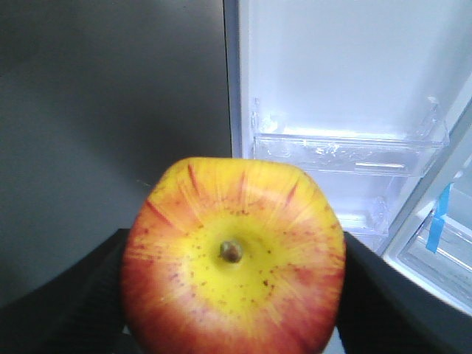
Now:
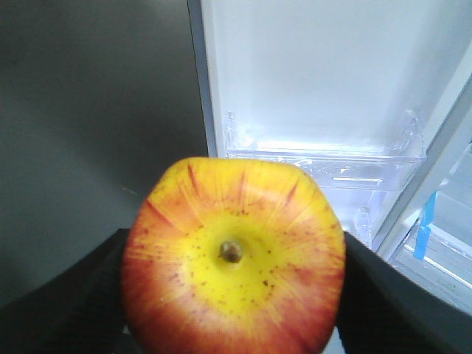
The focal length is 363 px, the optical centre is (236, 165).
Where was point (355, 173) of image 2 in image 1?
[377, 159]
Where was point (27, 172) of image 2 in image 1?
[43, 164]
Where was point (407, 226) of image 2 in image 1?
[421, 218]
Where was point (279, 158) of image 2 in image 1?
[304, 142]
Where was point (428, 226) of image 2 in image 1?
[442, 217]
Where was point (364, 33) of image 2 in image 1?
[392, 19]
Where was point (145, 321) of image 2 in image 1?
on the gripper
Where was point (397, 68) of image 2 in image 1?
[422, 54]
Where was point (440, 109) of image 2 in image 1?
[463, 95]
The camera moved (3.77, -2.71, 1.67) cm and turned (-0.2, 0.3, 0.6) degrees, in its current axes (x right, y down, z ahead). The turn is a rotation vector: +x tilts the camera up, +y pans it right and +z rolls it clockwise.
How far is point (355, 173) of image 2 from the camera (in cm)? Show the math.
Same point in image 1: (377, 159)
Lens distortion: small
With the camera's turn undone = (377, 159) rotated by (0.2, -0.3, -0.6) degrees = (375, 156)
Shift in x = 375 - 355 = 20 px
Pixels from centre = 375 - 236 = 139 px
Depth = (focal length * move right - pixels from centre * move ahead) / shift = (363 * 3.77 - 139 * 1.67) / 20 = (1368.51 - 232.13) / 20 = 1136.38 / 20 = 56.8 cm
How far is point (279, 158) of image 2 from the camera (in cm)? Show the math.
Same point in image 1: (304, 142)
Lens distortion: small
With the camera's turn undone = (304, 142) rotated by (0.2, -0.3, -0.6) degrees = (302, 140)
Shift in x = 302 - 279 = 23 px
Pixels from centre = 302 - 236 = 66 px
Depth = (focal length * move right - pixels from centre * move ahead) / shift = (363 * 3.77 - 66 * 1.67) / 23 = (1368.51 - 110.22) / 23 = 1258.29 / 23 = 54.7 cm
